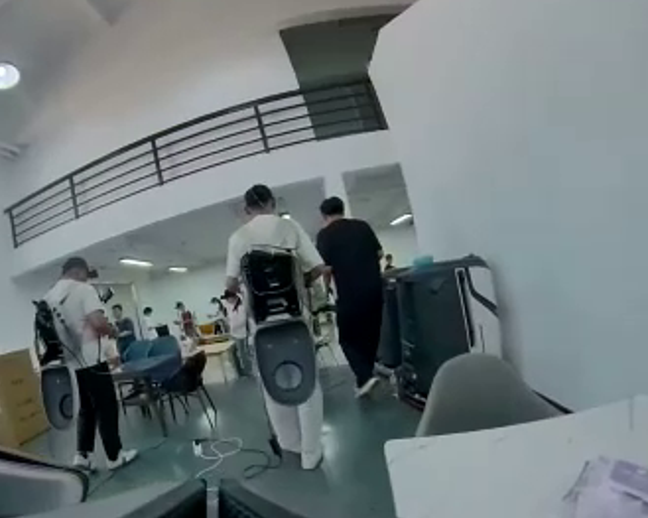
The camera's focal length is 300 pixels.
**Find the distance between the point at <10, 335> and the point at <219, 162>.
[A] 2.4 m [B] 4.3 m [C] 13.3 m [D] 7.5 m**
B

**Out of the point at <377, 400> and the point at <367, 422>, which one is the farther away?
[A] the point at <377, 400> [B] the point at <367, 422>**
A

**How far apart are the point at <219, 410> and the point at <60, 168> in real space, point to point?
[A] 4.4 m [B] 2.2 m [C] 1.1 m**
A

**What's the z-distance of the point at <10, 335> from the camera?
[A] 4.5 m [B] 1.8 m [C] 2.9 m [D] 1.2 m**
C

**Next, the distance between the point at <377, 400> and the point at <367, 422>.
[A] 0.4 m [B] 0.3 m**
A

